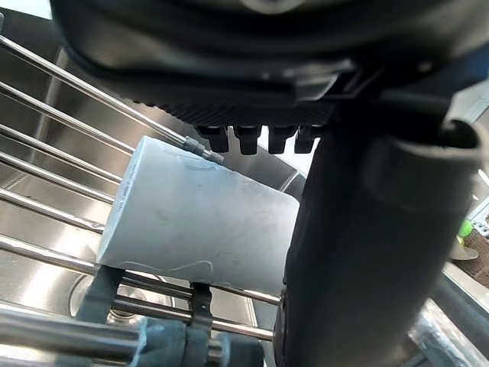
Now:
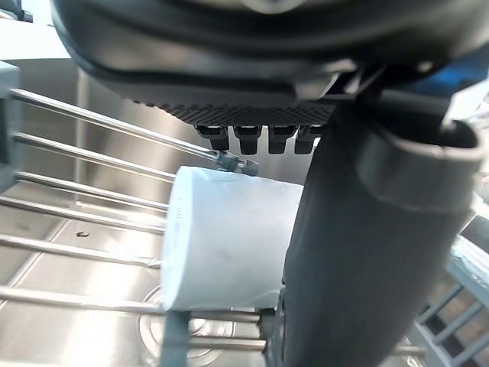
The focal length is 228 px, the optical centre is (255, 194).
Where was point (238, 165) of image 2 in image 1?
[204, 153]
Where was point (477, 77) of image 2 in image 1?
on the gripper
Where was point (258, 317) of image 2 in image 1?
[191, 293]
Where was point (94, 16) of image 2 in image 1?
on the gripper
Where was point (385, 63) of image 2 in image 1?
on the gripper
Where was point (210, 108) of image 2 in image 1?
on the gripper
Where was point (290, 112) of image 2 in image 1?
on the gripper
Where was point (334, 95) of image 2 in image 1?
on the gripper
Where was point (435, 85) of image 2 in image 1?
on the gripper
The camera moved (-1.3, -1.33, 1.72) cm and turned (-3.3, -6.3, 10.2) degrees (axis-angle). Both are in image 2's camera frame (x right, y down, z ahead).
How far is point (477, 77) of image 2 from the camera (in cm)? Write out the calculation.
Same point in image 1: it moves with the camera, so can't triangulate
Depth by eye ≈ 4.4 cm
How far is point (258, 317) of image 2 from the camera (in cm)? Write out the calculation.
Same point in image 1: (191, 293)
Lens distortion: small
With the camera's turn undone = (191, 293) rotated by (3.3, 6.3, -10.2) degrees = (235, 283)
Shift in y = 283 − 317 = -34 px
Pixels from centre = 283 − 194 = 89 px
Depth = (focal length × move down − pixels from centre × move ahead) / shift = (228 × (-1.33) − 89 × 1.72) / (-34) = (-303.24 − 153.08) / (-34) = -456.32 / (-34) = 13.4 cm
